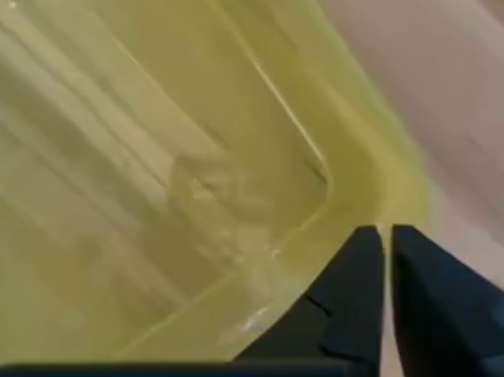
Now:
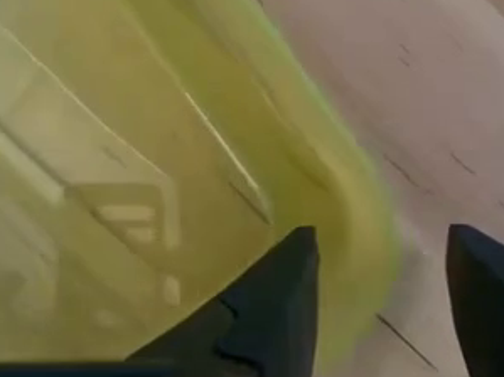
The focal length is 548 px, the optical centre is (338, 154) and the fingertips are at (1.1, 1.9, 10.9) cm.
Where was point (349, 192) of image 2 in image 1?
[391, 162]
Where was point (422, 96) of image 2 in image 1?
[448, 91]
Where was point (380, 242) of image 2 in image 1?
[415, 196]
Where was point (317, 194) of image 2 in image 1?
[366, 163]
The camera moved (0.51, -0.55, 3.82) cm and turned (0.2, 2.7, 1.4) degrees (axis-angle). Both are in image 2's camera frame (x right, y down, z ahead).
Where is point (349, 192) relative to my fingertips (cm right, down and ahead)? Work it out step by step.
In image 1: (391, 162)
Lens distortion: small
Without the rotation = (391, 162) rotated by (-0.2, -2.7, -1.4) degrees = (365, 163)
Shift in y = 163 - 192 = -29 px
Pixels from centre = 163 - 154 = 9 px
Depth = (focal length × move down - pixels from centre × move ahead) / shift = (548 × (-0.55) - 9 × 3.82) / (-29) = (-301.4 - 34.38) / (-29) = -335.78 / (-29) = 11.6 cm
Right of the camera = (x - centre x) × depth / focal length = (349 - 338) × 11.6 / 548 = 0.2 cm
Down from the camera = (y - centre y) × depth / focal length = (192 - 154) × 11.6 / 548 = 0.8 cm
Offset = (right, down, depth) - fingertips = (0.2, 0.8, 11.6) - (1.1, 1.9, 10.9) = (-0.9, -1.1, 0.7) cm
Is that point where the fingertips would close? maybe
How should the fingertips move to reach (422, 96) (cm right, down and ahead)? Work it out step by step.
In image 1: (448, 91)
Lens distortion: small
Without the rotation = (448, 91) rotated by (-0.2, -2.7, -1.4) degrees = (420, 91)
Shift in y = 91 - 96 = -5 px, too small to triangulate
Estimated depth ≈ 11.6 cm
Right of the camera = (x - centre x) × depth / focal length = (422 - 338) × 11.6 / 548 = 1.8 cm
Down from the camera = (y - centre y) × depth / focal length = (96 - 154) × 11.6 / 548 = -1.2 cm
Offset = (right, down, depth) - fingertips = (1.8, -1.2, 11.6) - (1.1, 1.9, 10.9) = (0.7, -3.1, 0.7) cm
Is that point where the fingertips would close? no
